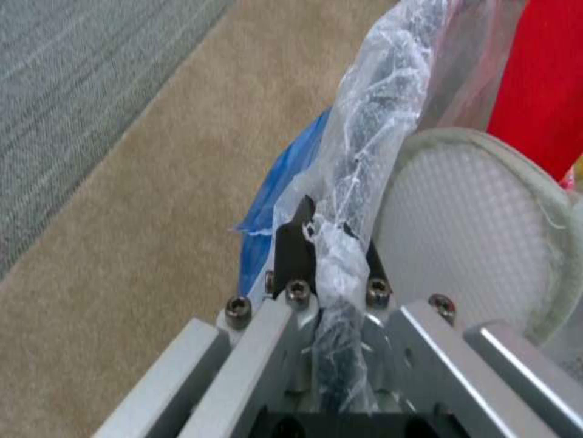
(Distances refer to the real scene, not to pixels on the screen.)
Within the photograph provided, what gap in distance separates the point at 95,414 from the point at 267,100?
1.456ft

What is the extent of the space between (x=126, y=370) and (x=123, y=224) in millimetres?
143

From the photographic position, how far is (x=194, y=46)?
0.566 metres

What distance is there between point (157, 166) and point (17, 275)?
0.189 meters

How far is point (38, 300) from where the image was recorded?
333 mm

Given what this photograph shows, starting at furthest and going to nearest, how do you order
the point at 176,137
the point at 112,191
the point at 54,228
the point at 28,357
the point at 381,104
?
the point at 176,137 → the point at 112,191 → the point at 54,228 → the point at 28,357 → the point at 381,104

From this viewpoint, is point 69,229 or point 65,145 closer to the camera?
point 69,229

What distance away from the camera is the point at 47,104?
0.431 meters

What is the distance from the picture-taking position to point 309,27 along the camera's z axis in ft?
2.302

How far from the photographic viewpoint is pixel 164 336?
1.172 feet

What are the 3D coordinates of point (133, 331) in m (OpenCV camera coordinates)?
(-0.187, 0.099, 0.350)

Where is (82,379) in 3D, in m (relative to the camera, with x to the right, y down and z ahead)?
(-0.226, 0.129, 0.318)

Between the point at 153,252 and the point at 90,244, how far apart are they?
0.245 feet

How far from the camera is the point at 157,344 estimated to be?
1.155 feet

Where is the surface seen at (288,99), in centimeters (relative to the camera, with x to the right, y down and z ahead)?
(-0.6, -17.9, 58.4)

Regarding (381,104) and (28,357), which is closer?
(381,104)

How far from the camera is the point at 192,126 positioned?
0.490 metres

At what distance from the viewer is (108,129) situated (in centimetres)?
44.4

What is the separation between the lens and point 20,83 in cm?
43.2

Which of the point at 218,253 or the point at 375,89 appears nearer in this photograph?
the point at 375,89

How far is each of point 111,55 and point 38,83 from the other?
11.0 centimetres

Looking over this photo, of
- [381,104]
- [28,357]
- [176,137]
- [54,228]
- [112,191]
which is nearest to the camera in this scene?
[381,104]

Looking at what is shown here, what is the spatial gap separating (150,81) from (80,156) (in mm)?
151
